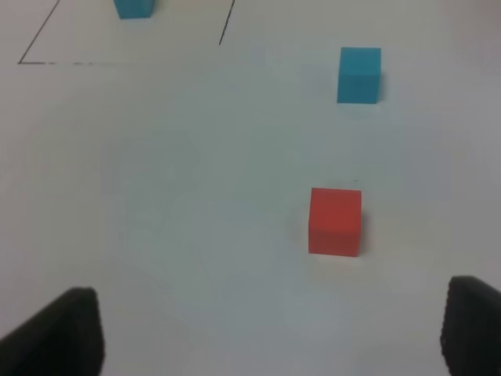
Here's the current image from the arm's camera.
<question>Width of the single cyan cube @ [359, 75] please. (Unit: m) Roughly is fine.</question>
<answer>Approx. 0.04 m.</answer>
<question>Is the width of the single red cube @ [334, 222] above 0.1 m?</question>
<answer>No.</answer>
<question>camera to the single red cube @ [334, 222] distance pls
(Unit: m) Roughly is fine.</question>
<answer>Approx. 0.37 m.</answer>
